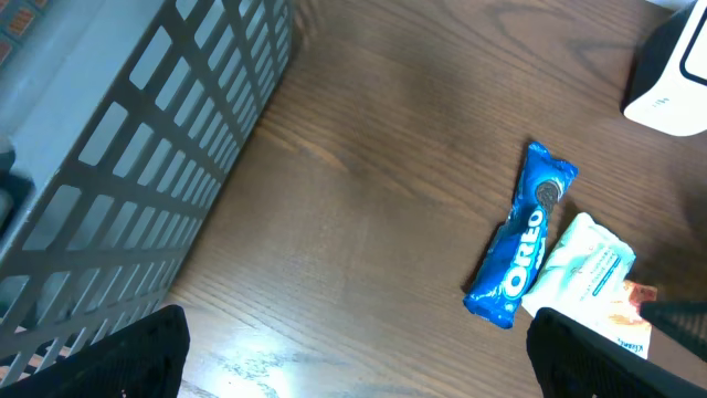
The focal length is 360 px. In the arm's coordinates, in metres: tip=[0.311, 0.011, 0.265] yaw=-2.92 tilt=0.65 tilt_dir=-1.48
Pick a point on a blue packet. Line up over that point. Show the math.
Blue packet: pixel (512, 264)
Going straight down, the gripper lands at: (326, 284)
Offset right in the image ≈ 0.176 m
Offset up in the image ≈ 0.020 m
Image right, in the arm's axes = (cos(yaw), sin(yaw)) = (cos(-2.92), sin(-2.92)) = (-0.976, -0.220)
Image up, in the arm's axes = (-sin(yaw), cos(yaw)) = (0.220, -0.976)
Move = offset right × image right + offset up × image up = 0.176 × (-0.976, -0.220) + 0.020 × (0.220, -0.976) = (-0.167, -0.058) m
Target = tip + move = (0.311, 0.011) + (-0.167, -0.058) = (0.144, -0.047) m
Length of the move = √((-0.167)² + (-0.058)²) = 0.177 m
Lined up before moving (within 0.02 m)? 0.177 ≥ 0.02, so no
